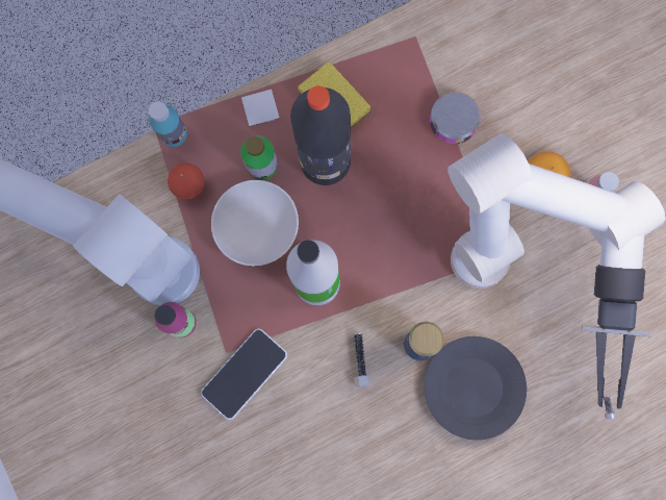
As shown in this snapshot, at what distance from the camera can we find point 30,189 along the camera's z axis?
1.169m

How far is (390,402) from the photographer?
4.494ft

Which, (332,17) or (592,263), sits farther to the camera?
(332,17)

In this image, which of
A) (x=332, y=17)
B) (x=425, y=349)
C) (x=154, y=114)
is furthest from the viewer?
(x=332, y=17)

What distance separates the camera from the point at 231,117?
1.464m

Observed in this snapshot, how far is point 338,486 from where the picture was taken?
4.421 ft

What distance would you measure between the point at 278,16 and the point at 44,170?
815mm

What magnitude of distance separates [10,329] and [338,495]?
0.617m

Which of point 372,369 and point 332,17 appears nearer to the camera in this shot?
point 372,369

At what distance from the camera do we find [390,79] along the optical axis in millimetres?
1470

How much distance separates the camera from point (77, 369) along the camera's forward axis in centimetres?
139.2

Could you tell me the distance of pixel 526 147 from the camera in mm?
1443

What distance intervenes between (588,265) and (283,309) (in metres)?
0.521

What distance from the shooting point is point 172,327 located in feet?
4.249

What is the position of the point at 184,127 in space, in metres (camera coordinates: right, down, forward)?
(-0.257, -0.212, 1.439)

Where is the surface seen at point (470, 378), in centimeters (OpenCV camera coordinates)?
(22.7, 21.2, 137.0)

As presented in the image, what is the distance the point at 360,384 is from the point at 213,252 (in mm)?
336
